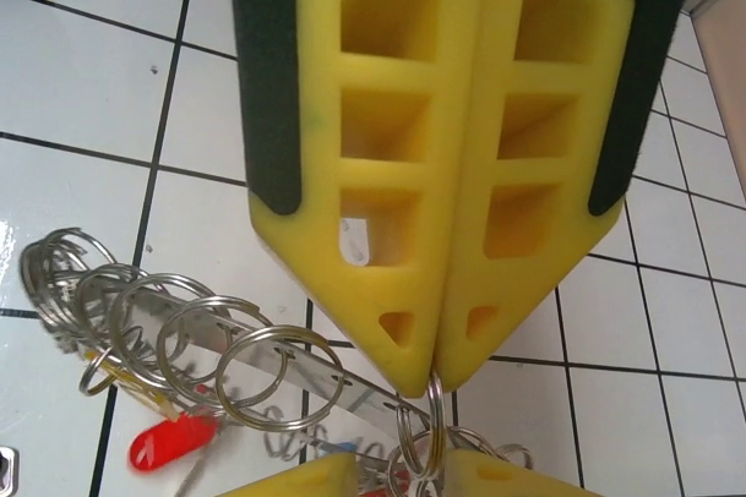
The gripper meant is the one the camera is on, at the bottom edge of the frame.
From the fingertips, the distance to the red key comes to 18.7 cm.
